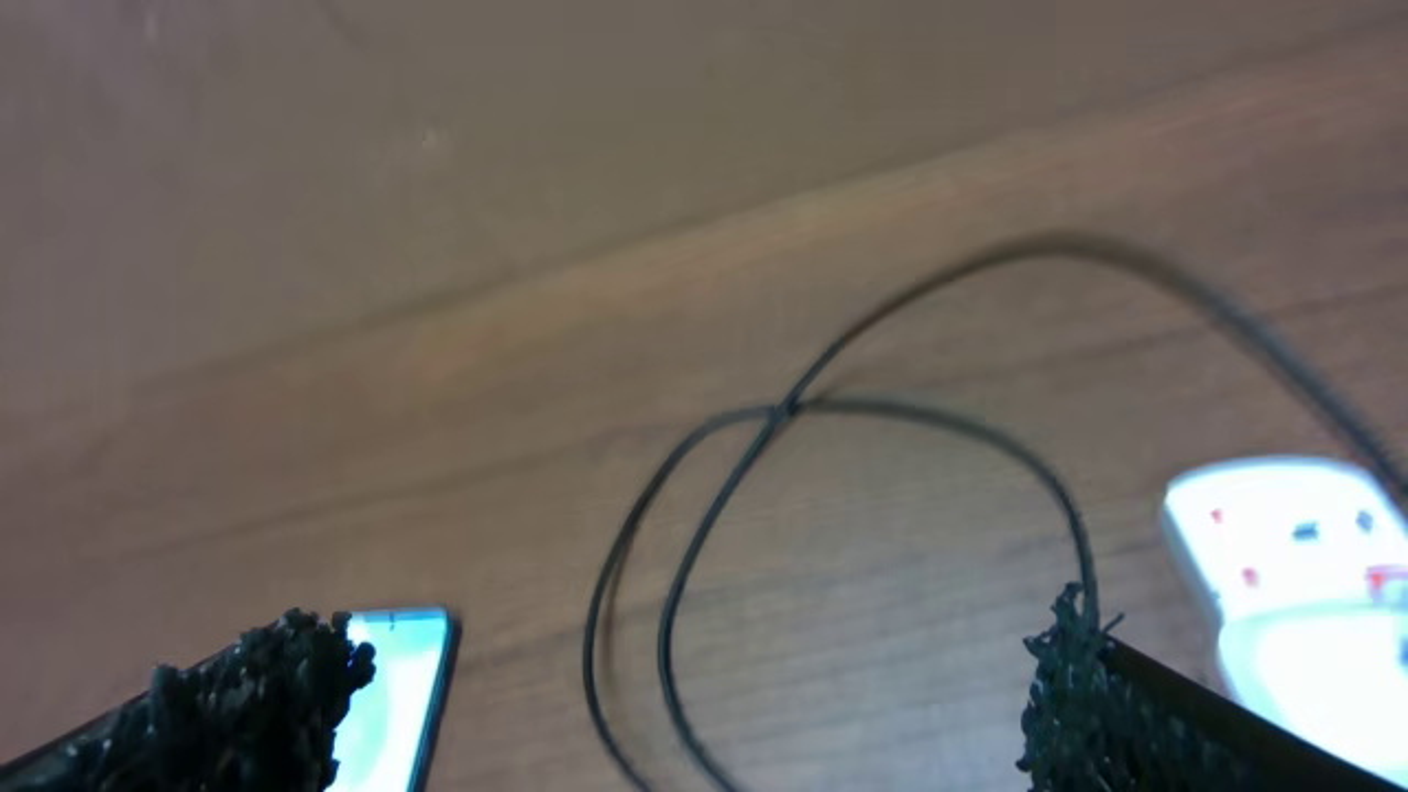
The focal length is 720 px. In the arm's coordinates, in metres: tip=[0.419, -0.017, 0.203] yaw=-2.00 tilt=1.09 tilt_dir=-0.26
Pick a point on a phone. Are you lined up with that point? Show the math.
Phone: pixel (383, 744)
Where the gripper would land, going straight down: below the image
Error right in the image ≈ -0.221 m
Error up in the image ≈ 0.034 m
Image right, in the arm's axes = (cos(yaw), sin(yaw)) = (cos(-2.00), sin(-2.00)) = (-0.416, -0.909)
Image up, in the arm's axes = (-sin(yaw), cos(yaw)) = (0.909, -0.416)
Move = error right × image right + error up × image up = -0.221 × (-0.416, -0.909) + 0.034 × (0.909, -0.416) = (0.123, 0.187) m
Target = tip + move = (0.419, -0.017) + (0.123, 0.187) = (0.542, 0.170) m
Distance to move = √(0.123² + 0.187²) = 0.224 m
Lined up (within 0.02 m)? 0.224 ≥ 0.02, so no
